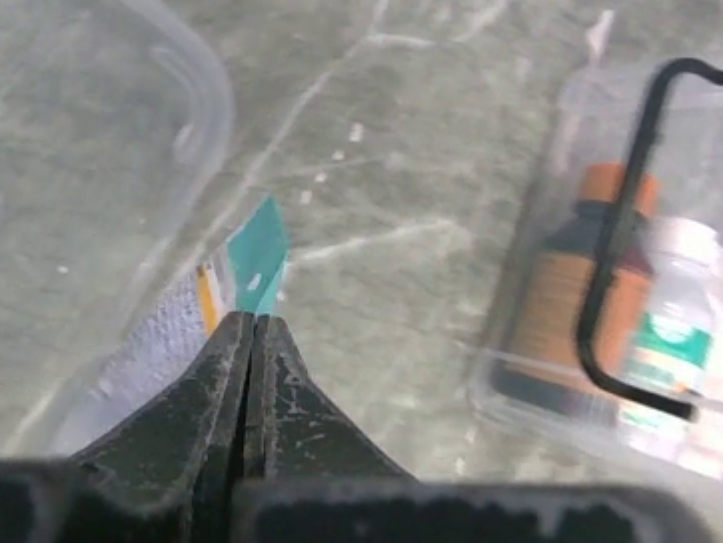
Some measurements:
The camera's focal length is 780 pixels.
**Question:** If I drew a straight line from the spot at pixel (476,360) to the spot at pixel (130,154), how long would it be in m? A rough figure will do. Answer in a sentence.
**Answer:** Measured point to point, the spot at pixel (476,360) and the spot at pixel (130,154) are 0.16 m apart.

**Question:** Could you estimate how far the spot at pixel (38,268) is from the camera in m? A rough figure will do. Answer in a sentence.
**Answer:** The camera depth at the spot at pixel (38,268) is 0.22 m.

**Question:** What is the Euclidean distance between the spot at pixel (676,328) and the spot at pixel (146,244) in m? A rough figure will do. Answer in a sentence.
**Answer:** As the crow flies, the spot at pixel (676,328) to the spot at pixel (146,244) is 0.21 m.

